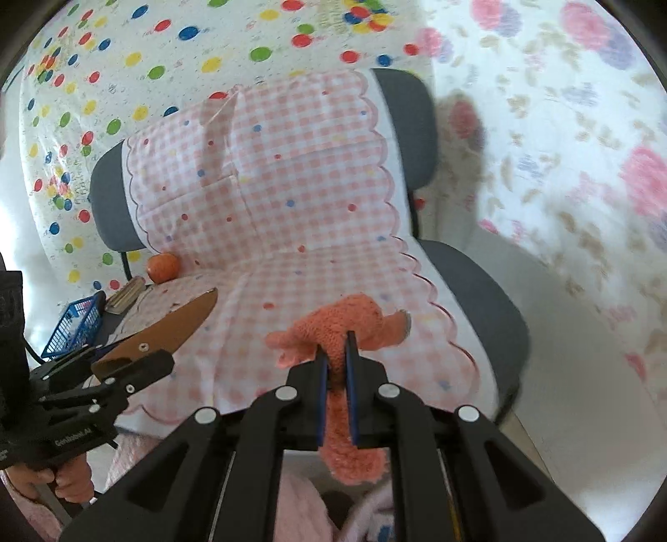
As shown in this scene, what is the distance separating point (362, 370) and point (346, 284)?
0.981 feet

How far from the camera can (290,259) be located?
18.67 inches

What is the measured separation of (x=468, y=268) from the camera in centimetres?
36.4

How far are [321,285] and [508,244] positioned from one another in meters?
0.464

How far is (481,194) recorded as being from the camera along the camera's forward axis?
0.556 m

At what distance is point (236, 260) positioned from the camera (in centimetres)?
52.1

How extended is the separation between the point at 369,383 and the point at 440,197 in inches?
31.73

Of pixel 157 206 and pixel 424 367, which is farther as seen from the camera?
pixel 157 206

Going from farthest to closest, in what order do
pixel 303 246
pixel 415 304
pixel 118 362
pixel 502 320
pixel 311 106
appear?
pixel 303 246, pixel 311 106, pixel 415 304, pixel 502 320, pixel 118 362

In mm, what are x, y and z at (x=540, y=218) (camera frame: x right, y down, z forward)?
(426, -130, 390)

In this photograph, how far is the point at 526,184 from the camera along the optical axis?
0.400 meters

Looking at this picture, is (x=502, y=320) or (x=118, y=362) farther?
(x=502, y=320)

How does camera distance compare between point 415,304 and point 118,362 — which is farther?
point 415,304

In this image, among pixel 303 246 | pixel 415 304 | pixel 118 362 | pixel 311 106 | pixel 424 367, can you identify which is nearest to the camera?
pixel 118 362

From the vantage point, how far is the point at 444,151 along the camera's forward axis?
2.114 ft

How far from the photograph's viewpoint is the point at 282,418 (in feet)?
0.228

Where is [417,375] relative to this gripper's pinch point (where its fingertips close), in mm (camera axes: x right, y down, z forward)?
(85, 59, 111)

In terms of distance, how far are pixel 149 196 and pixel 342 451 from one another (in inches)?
22.87

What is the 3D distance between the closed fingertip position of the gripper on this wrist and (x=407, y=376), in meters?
0.147

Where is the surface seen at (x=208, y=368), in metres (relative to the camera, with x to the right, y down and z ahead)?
(-0.146, 0.102, 0.268)

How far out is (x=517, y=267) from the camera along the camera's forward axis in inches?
19.46

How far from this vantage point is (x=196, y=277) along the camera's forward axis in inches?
18.55

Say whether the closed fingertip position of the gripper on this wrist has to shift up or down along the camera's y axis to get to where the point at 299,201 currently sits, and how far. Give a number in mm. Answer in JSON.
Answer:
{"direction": "up", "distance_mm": 188}

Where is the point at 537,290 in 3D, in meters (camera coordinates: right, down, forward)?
(0.457, 0.019, 0.441)

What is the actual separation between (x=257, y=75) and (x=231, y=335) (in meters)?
0.587

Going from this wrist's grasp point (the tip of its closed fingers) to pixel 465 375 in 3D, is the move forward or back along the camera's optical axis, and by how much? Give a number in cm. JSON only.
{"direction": "forward", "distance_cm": 9.6}

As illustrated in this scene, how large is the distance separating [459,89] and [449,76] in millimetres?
56
